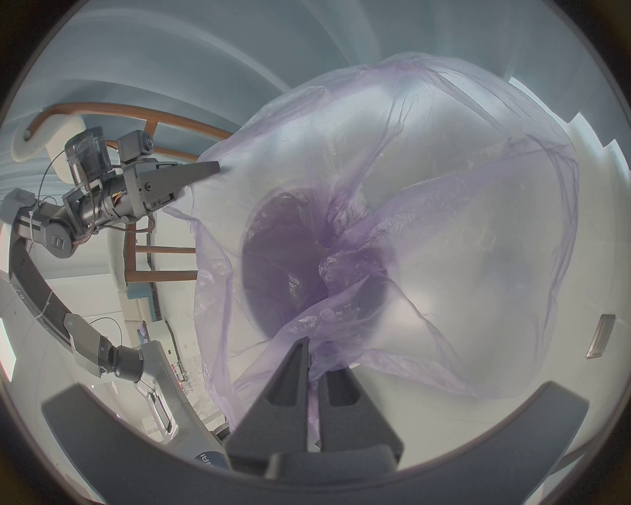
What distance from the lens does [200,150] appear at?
22.51 inches
